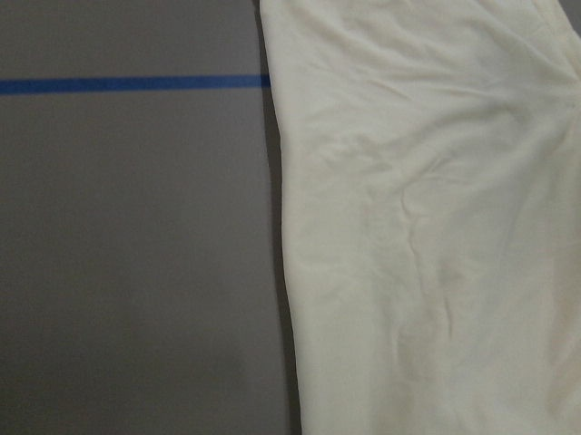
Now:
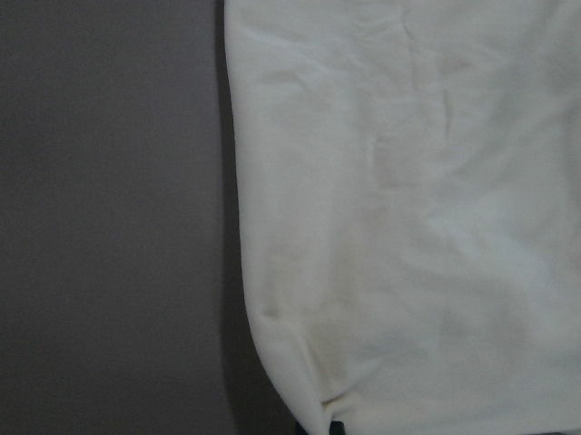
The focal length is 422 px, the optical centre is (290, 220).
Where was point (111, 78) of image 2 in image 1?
[205, 313]
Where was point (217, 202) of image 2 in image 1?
[287, 402]
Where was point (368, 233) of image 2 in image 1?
[400, 417]
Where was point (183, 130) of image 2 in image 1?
[259, 346]
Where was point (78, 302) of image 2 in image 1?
out of view
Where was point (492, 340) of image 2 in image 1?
out of view
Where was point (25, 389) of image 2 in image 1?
out of view
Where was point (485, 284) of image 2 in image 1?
out of view
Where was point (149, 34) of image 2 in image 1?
[229, 274]
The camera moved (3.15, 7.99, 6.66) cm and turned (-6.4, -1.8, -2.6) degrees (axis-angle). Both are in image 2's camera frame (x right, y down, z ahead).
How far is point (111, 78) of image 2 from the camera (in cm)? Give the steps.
Match in image 1: (205, 313)
Lens distortion: small
With the camera's turn undone = (205, 313) rotated by (6.4, 1.8, 2.6) degrees = (217, 261)
Shift in y = 261 - 78 = 183 px
Pixels from centre = 261 - 220 = 41 px
Depth = (focal length · move down - pixels from centre · move ahead) / shift = (422 · 7.99 - 41 · 6.66) / 183 = (3371.78 - 273.06) / 183 = 3098.72 / 183 = 16.9 cm
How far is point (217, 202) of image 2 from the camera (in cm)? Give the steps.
Match in image 1: (287, 402)
Lens distortion: small
With the camera's turn undone = (287, 402) rotated by (6.4, 1.8, 2.6) degrees = (293, 348)
Shift in y = 348 - 202 = 146 px
Pixels from centre = 348 - 220 = 128 px
Depth = (focal length · move down - pixels from centre · move ahead) / shift = (422 · 7.99 - 128 · 6.66) / 146 = (3371.78 - 852.48) / 146 = 2519.3 / 146 = 17.3 cm
